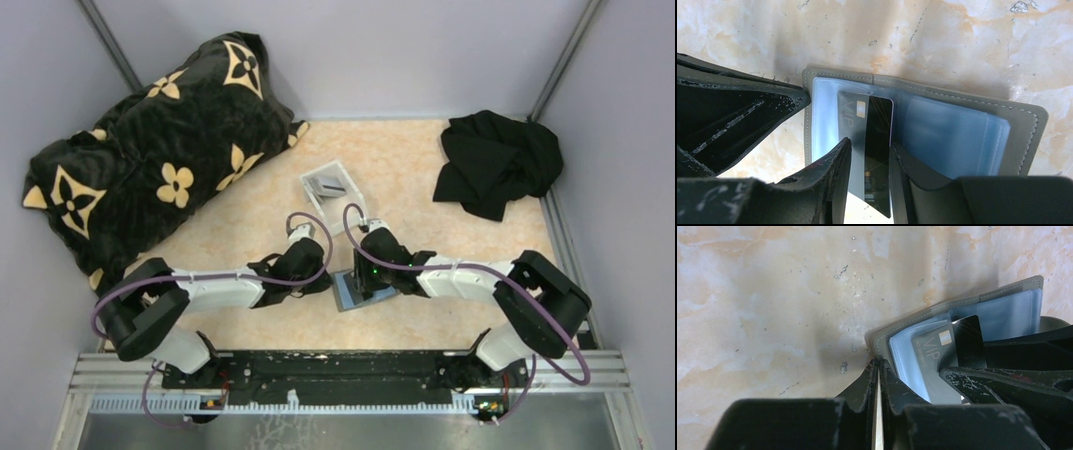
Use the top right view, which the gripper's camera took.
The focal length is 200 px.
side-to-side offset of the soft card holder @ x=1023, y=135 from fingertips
Best guess: 9.2 cm right.
